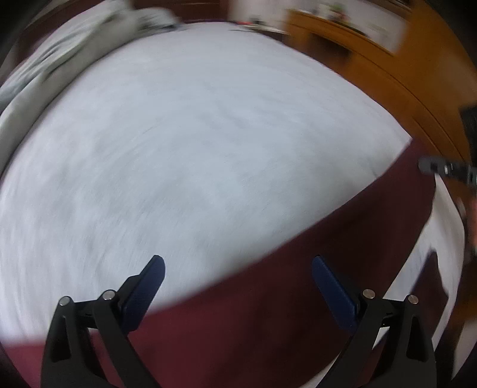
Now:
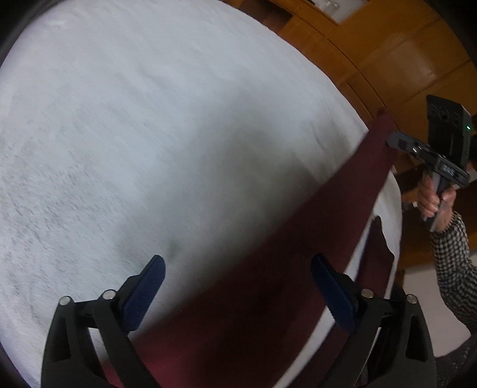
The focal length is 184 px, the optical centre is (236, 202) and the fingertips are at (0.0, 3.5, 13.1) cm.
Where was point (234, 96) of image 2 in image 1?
[300, 136]
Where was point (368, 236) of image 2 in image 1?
[421, 271]
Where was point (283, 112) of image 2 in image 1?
[343, 149]
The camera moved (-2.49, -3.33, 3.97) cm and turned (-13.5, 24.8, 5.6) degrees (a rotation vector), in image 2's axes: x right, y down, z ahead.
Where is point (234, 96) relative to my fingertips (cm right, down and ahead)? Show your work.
Same point in image 1: (300, 136)
Lens distortion: too large to triangulate
Depth by eye ≈ 22.7 cm
Right of the camera ≈ -0.3 cm
Down from the camera ≈ -14.9 cm
From the fingertips = (right, down, depth) - fingertips = (-0.3, -14.9, 22.7) - (0.0, 3.5, 13.1) = (-0.3, -18.4, 9.6) cm
Between the fingers? no
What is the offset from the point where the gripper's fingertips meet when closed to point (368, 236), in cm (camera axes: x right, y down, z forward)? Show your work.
Same point in image 1: (421, 271)
Lens distortion: too large to triangulate
Depth by eye ≈ 25.8 cm
Right of the camera ≈ 23.2 cm
Down from the camera ≈ 6.0 cm
From the fingertips = (right, down, depth) - fingertips = (23.2, 6.0, 25.8) - (0.0, 3.5, 13.1) = (23.2, 2.5, 12.7) cm
Between the fingers? no
